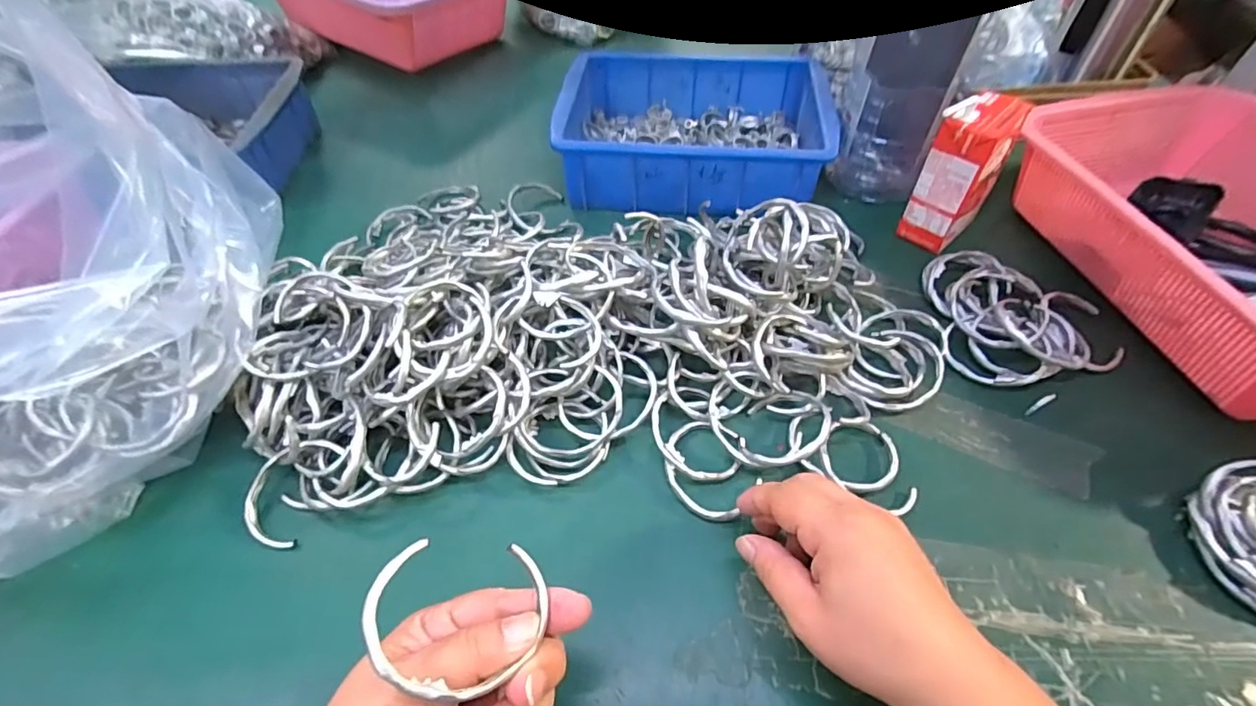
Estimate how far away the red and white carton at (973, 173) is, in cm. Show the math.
Opposite edges: (996, 92), (921, 247)
Real span ≈ 14.0 cm
Span in pixels = sqrt((996 - 921)^2 + (247 - 92)^2) = 172 px
Focal length ≈ 550 px
Depth = focal length * real span / span in pixels = 550 * 14.0 / 172 = 44.8 cm
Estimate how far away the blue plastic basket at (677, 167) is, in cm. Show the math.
Opposite edges: (549, 127), (841, 138)
Real span ≈ 28.2 cm
Span in pixels = sqrt((841 - 549)^2 + (138 - 127)^2) = 292 px
Depth = focal length * real span / span in pixels = 550 * 28.2 / 292 = 53.1 cm
